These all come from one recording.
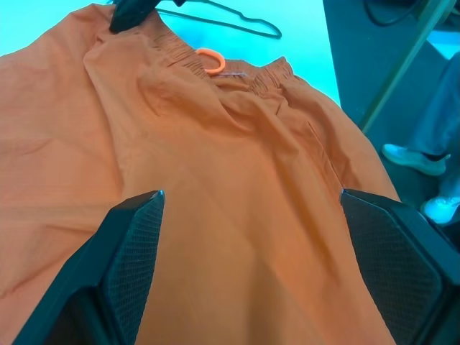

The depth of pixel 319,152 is 244 mm.
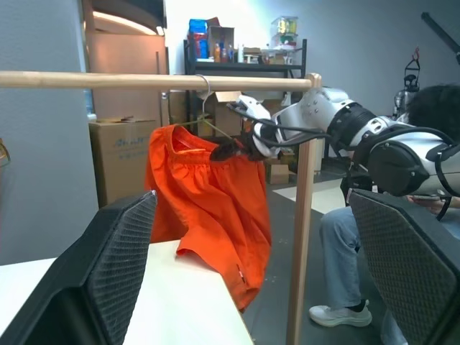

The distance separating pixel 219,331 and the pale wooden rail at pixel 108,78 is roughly 412 mm.
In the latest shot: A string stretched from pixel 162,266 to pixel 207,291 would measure 101 mm.
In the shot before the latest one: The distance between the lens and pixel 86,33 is 305 mm.
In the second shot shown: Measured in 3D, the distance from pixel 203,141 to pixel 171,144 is 63 mm.
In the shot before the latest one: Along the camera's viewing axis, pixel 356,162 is 227 mm out.
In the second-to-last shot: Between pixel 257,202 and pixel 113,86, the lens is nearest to pixel 257,202.
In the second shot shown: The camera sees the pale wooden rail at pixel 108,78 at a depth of 462 mm.
